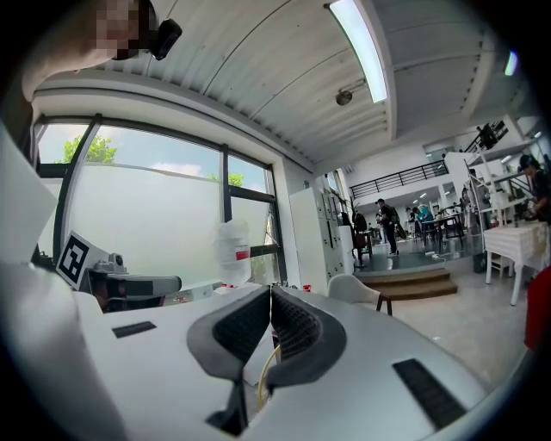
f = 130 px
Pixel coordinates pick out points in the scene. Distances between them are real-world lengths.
The distance of the spot at pixel (249, 254) from the spot at pixel (269, 139) is about 1.76 m.
From where the picture was taken, the spot at pixel (242, 128) is about 1.51 m away.
From where the picture was taken, the spot at pixel (205, 261) is about 1.31 m away.
In this image, the depth of the spot at pixel (212, 221) is roughly 1.44 m.
